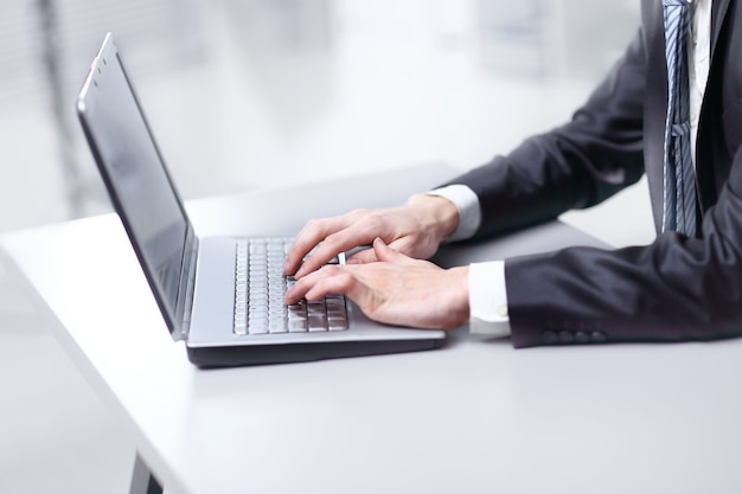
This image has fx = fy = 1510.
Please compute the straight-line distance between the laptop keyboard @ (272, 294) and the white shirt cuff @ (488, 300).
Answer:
Looks like 0.25 m.
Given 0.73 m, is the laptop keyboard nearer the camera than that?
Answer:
No.
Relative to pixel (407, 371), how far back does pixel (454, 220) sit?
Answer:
Approximately 0.32 m.
